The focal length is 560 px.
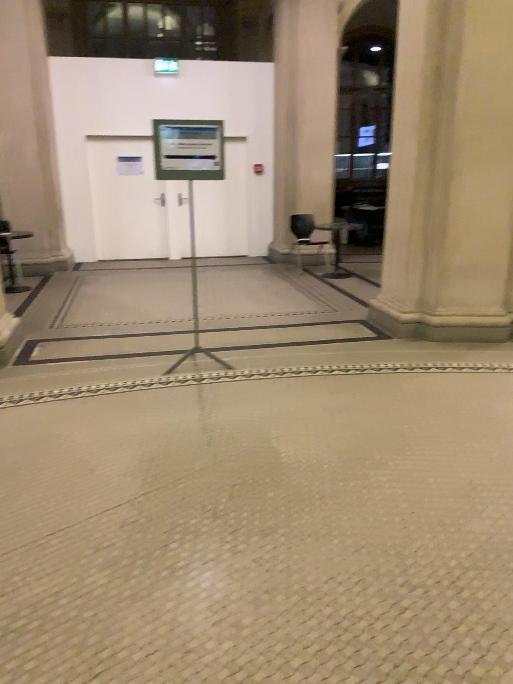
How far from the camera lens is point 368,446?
10.3ft

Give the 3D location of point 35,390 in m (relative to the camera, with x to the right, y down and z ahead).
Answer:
(-1.55, 0.39, 3.96)

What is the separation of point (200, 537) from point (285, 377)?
6.42 feet

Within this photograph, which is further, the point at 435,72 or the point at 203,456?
the point at 435,72

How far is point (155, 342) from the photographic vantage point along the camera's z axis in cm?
494

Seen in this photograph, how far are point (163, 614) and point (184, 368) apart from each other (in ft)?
8.25

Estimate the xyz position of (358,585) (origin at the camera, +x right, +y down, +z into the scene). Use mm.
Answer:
(380, 928, 2088)

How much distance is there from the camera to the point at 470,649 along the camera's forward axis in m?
1.82

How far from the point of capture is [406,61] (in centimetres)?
462

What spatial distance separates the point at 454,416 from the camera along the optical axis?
3494 millimetres

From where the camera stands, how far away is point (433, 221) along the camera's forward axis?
4871 mm

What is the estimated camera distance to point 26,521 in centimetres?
250

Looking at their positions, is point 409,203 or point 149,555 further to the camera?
point 409,203

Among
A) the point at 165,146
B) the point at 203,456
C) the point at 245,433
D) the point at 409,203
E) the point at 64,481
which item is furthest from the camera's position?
the point at 409,203

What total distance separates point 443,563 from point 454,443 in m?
1.07

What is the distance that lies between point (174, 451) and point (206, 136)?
2266 mm

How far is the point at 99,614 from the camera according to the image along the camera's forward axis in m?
1.96

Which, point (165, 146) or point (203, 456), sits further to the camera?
point (165, 146)

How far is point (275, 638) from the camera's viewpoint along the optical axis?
186 centimetres

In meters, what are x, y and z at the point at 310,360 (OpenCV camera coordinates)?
(0.44, 0.21, 4.50)

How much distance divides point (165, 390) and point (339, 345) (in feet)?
5.44

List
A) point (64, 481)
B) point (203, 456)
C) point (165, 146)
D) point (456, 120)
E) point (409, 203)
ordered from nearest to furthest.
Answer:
point (64, 481)
point (203, 456)
point (165, 146)
point (456, 120)
point (409, 203)

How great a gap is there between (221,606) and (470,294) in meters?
3.76
